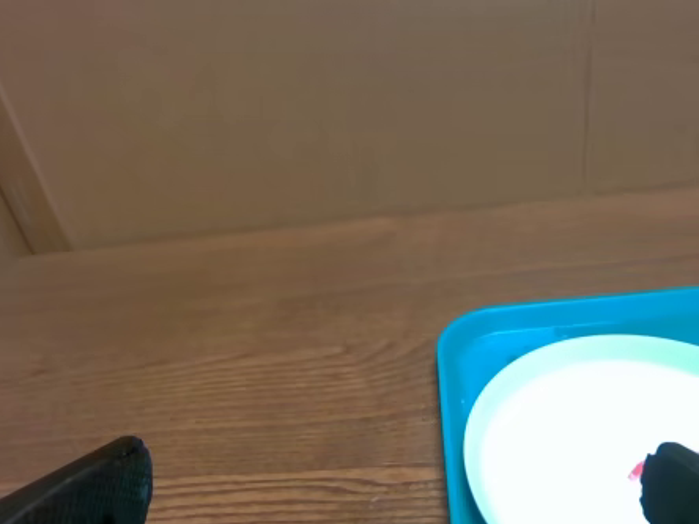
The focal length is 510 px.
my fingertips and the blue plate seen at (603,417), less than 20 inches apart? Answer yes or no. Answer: yes
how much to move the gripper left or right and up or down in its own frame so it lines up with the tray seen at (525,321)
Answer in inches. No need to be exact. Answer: right: 4, down: 5
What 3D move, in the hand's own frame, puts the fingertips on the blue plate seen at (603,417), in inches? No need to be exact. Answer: right: 5, down: 5, forward: 7
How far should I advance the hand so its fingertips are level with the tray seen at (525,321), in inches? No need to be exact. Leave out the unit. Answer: 10
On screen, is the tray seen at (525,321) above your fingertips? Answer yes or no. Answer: yes
